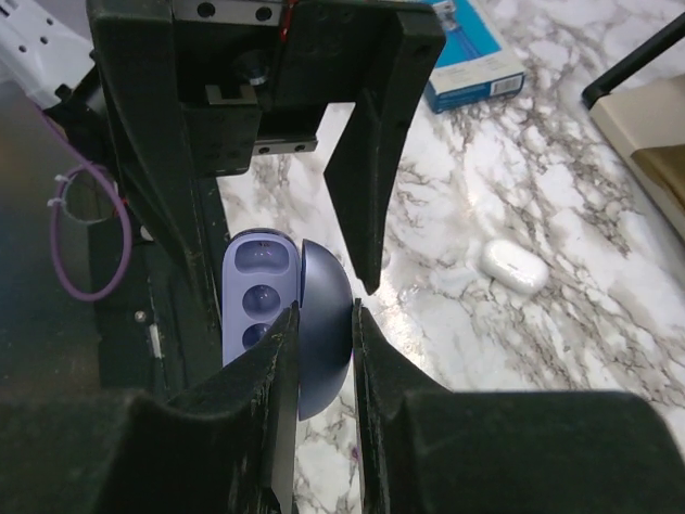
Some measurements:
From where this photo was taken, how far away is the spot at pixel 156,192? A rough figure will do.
Roughly 0.15 m.
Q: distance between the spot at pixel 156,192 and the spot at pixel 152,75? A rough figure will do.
Roughly 0.04 m.
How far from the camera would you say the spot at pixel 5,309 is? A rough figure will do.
Roughly 0.46 m.
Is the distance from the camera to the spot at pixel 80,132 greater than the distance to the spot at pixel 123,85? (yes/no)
Yes.
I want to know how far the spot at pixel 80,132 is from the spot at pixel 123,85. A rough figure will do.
Roughly 0.32 m.
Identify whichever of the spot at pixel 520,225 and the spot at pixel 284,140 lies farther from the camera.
The spot at pixel 520,225.
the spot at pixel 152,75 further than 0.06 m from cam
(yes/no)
Yes.
